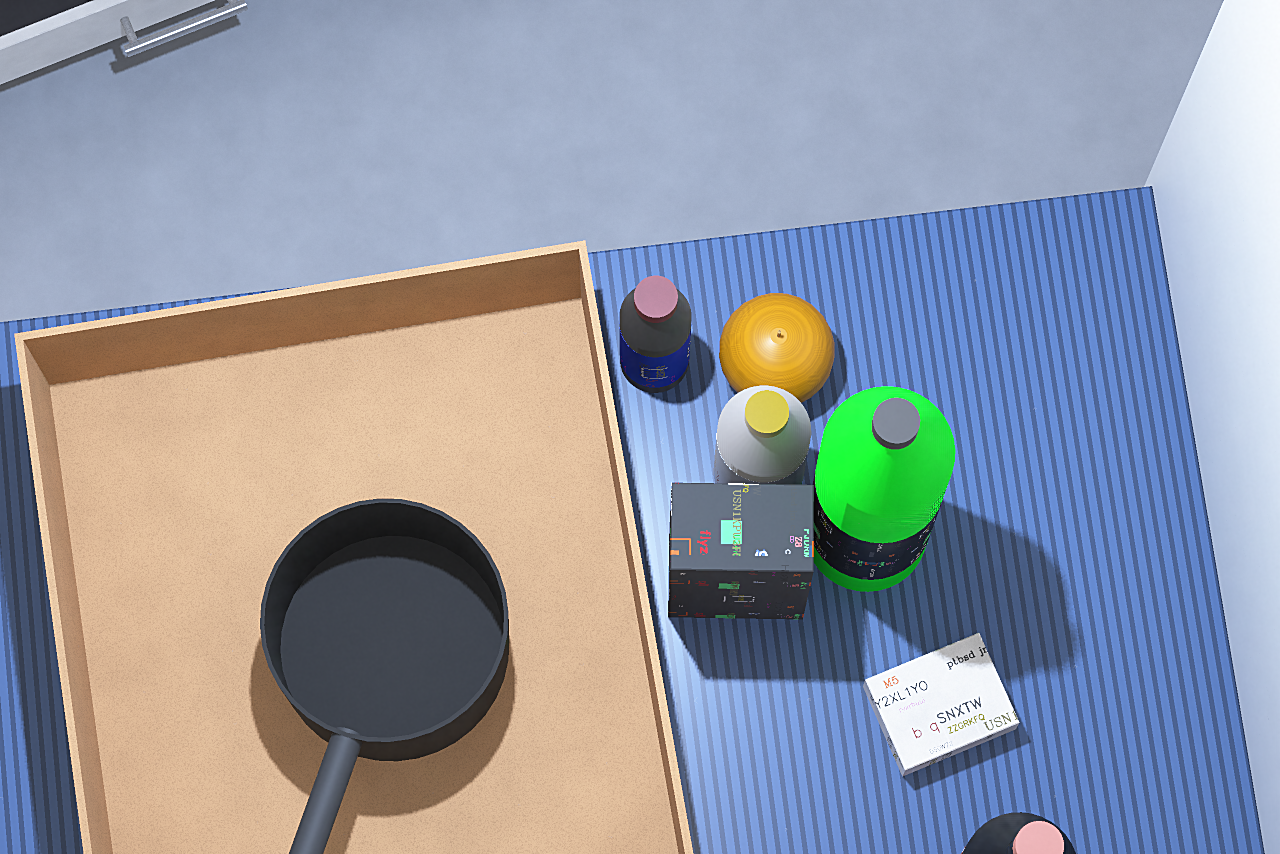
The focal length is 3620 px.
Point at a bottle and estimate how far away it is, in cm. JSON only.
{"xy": [879, 486], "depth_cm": 233.6}
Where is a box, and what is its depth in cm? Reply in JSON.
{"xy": [740, 550], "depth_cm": 242.6}
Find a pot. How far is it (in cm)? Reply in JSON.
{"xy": [383, 640], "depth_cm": 256.4}
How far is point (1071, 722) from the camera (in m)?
2.56
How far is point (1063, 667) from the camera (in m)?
2.57
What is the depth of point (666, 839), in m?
2.53
